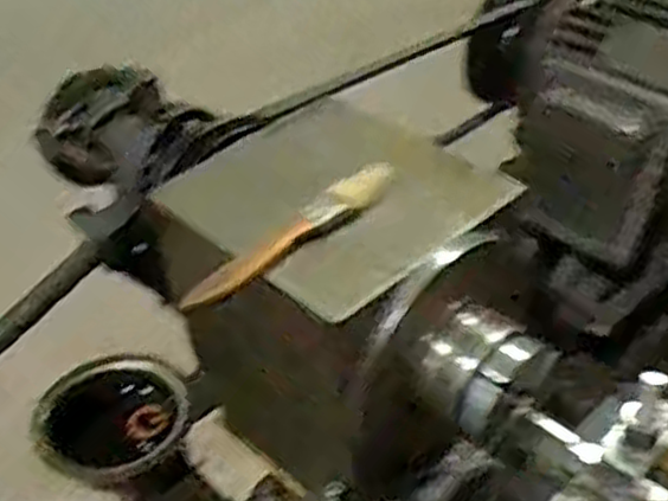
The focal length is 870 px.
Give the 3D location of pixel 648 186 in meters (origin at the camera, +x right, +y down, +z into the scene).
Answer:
(0.241, -0.048, 0.672)

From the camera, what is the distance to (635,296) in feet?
2.435

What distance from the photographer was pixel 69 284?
0.631m

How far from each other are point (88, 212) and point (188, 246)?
4.98 inches

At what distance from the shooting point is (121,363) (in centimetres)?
77.2

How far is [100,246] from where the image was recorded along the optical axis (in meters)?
0.634

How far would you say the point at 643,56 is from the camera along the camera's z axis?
0.704 meters

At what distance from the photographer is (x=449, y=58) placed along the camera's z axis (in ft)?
2.636

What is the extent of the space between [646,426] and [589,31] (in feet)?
1.311

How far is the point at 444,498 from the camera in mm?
599

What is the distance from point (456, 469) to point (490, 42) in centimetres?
44.4

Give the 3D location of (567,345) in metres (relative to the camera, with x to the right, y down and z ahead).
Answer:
(0.203, 0.083, 0.751)

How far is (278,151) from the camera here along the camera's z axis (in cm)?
65.9

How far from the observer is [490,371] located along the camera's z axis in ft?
1.547

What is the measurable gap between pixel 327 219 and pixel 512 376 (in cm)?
13.6

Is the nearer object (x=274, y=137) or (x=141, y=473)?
(x=274, y=137)

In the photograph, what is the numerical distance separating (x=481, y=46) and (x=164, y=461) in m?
0.485

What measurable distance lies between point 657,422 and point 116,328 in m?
1.174

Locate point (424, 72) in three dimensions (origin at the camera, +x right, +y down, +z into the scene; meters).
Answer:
(0.080, -0.155, 0.781)
